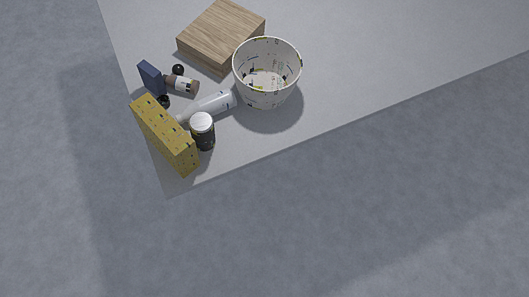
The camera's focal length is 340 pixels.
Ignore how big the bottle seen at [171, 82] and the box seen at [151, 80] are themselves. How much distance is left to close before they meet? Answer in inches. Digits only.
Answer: 0.3
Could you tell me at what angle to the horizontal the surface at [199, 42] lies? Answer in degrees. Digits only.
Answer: 0
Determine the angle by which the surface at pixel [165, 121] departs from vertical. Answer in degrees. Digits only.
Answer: 90
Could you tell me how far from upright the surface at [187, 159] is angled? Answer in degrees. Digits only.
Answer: 0
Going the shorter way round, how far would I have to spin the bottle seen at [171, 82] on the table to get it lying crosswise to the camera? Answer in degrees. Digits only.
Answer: 15
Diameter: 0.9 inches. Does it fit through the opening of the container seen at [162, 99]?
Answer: Yes.
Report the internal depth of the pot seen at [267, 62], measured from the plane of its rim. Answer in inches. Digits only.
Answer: 5.1
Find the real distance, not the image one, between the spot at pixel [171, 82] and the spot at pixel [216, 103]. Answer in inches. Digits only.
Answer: 6.5
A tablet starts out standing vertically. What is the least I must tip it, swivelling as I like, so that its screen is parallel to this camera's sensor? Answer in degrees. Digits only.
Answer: 64
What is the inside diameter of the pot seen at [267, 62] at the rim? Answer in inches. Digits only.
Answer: 7.6
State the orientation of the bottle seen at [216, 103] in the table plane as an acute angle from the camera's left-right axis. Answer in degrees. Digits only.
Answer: 30
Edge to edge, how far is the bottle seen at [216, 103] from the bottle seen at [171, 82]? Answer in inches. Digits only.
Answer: 1.5
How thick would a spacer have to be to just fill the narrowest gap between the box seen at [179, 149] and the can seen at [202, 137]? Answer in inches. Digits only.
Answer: 0.9
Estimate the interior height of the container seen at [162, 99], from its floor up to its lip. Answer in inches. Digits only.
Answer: 1.0
